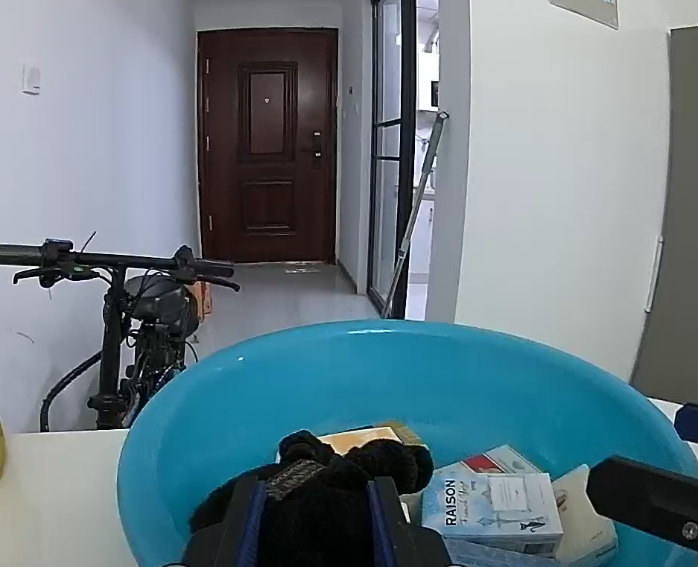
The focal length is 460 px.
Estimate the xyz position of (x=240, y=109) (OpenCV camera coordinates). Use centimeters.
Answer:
(-89.7, -155.0, 371.9)

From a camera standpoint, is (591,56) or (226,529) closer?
(226,529)

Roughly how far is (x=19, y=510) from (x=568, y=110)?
5.733 feet

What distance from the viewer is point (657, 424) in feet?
0.81

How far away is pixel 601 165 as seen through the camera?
1484mm

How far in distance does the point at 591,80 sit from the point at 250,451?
66.97 inches

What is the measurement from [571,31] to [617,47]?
0.22m

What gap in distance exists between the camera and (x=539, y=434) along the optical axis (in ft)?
1.10

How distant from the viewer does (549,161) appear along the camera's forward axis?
1.46 meters

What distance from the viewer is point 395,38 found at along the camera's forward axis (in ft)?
8.42

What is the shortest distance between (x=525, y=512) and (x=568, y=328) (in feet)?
5.24

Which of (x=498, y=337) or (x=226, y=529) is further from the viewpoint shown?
(x=498, y=337)

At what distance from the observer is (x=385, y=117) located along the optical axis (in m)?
2.81

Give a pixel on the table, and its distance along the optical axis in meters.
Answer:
[56,479], 0.303 meters

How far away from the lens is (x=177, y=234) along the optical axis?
2.99 meters

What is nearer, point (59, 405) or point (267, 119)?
point (59, 405)

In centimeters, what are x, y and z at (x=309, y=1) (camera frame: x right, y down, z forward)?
(-29.0, -254.4, 352.0)

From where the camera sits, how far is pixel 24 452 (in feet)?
1.08
